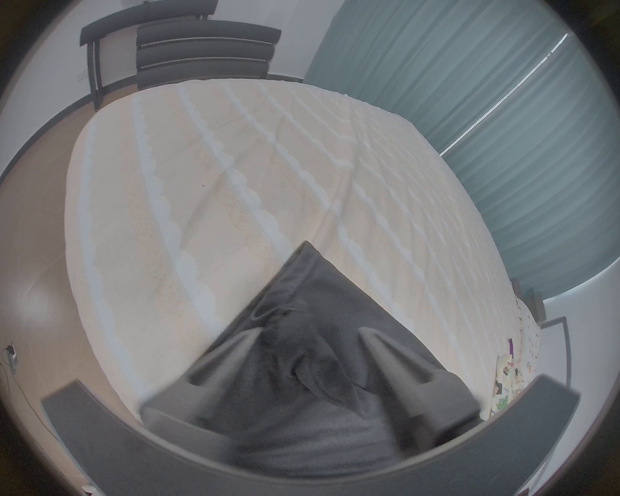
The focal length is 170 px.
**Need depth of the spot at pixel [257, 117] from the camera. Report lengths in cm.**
Maybe 21.3 cm.

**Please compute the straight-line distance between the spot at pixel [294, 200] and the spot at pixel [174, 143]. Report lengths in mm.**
Roughly 156 mm in a straight line.

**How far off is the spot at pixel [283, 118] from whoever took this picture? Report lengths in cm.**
23.8 cm from the camera.

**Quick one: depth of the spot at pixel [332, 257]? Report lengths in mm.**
I'd say 163 mm.

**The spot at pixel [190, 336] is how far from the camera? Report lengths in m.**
Depth: 0.089 m.

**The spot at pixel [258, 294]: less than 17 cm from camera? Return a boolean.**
true

